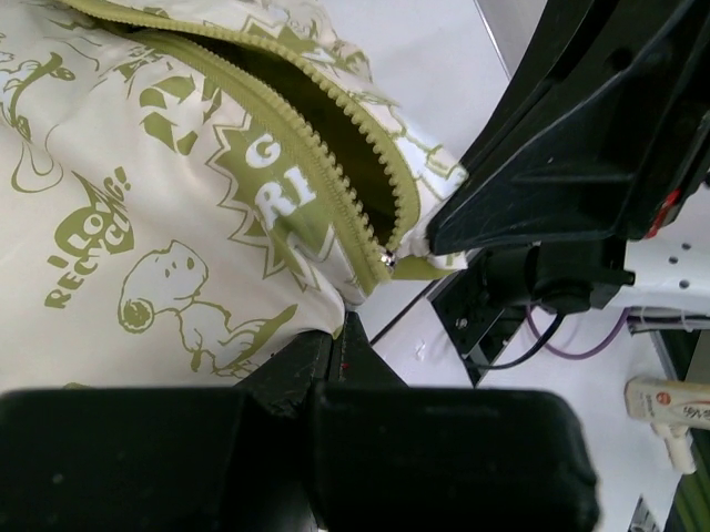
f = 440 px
What is the distance between the camera and the spot at x=93, y=145? Answer in a sentence. Answer: The camera is separated from the spot at x=93, y=145 by 14.3 centimeters.
Tell me how far into the scene the spot at x=416, y=307 sits, measured from the camera. Answer in a sentence. Answer: From where the picture was taken, the spot at x=416, y=307 is about 43.7 centimeters away.
Quick one: depth of the spot at x=518, y=135? Answer in a sentence. Answer: The camera sees the spot at x=518, y=135 at a depth of 14.5 centimeters.
Which has more distance from the camera: the spot at x=32, y=93 or the spot at x=398, y=49? Answer in a sentence. Answer: As for the spot at x=398, y=49 and the spot at x=32, y=93, the farther away is the spot at x=398, y=49.
Roughly how far is the spot at x=32, y=93 from the spot at x=93, y=145 in the actual scene? Answer in a sentence. Answer: Going straight from the spot at x=32, y=93 to the spot at x=93, y=145 covers 4.1 centimeters.
